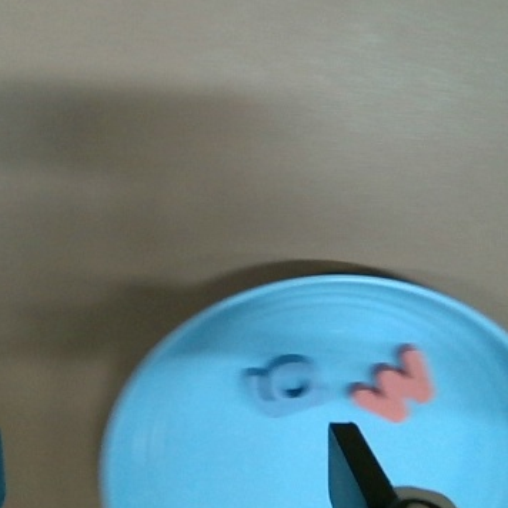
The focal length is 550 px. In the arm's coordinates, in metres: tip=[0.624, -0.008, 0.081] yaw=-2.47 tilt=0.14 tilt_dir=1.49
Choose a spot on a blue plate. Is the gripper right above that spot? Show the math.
Blue plate: pixel (214, 485)
Spot straight below the gripper: (189, 342)
Gap right in the picture: about 0.009 m
Gap up in the picture: about -0.079 m
Picture right, in the arm's axes = (cos(yaw), sin(yaw)) = (cos(-2.47), sin(-2.47)) = (-0.783, -0.622)
Picture up, in the arm's axes = (-sin(yaw), cos(yaw)) = (0.622, -0.783)
Move = gap right * picture right + gap up * picture up = 0.009 * (-0.783, -0.622) + (-0.079) * (0.622, -0.783) = (-0.056, 0.056) m
Target = tip + move = (0.624, -0.008) + (-0.056, 0.056) = (0.568, 0.048) m
Distance to move = sqrt((-0.056)^2 + 0.056^2) = 0.079 m
Lined up (within 0.02 m)? 0.079 >= 0.02, so no
